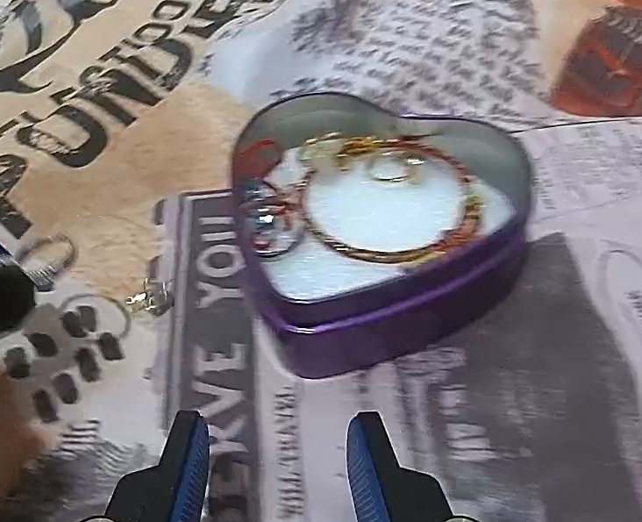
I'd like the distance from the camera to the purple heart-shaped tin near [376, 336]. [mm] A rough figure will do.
147
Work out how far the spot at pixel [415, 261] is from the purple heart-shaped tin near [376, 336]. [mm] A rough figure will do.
25
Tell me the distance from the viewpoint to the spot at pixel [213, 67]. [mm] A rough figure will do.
231
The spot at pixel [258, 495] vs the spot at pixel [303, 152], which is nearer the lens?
spot at pixel [258, 495]
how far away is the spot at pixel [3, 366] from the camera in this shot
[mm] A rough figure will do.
139
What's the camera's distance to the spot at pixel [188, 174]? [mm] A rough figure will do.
214
